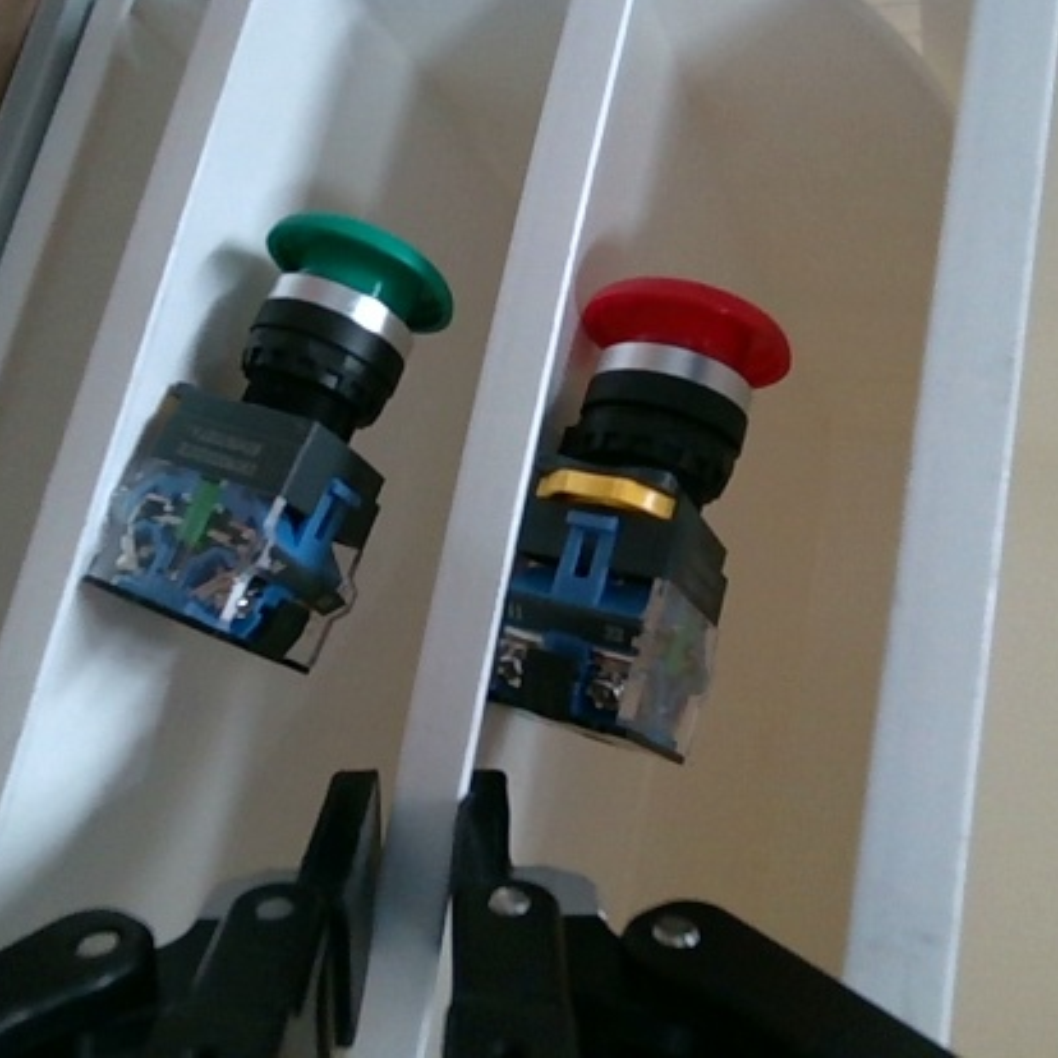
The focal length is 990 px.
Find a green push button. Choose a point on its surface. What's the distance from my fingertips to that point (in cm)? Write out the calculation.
Where the fingertips would meet: at (418, 830), depth ≈ 16.4 cm
Green push button: at (346, 251), depth ≈ 17.7 cm
Forward = object depth - fingertip depth = 17.7 - 16.4 = 1.3 cm
Right of the fingertips ≈ -1.4 cm
Down from the fingertips ≈ -9.9 cm
Total distance = √(forward² + right² + down²) = √(1.3² + (-1.4)² + (-9.9)²) = 10.1 cm
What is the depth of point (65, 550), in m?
0.165
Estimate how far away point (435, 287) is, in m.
0.181
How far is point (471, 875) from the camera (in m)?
0.126
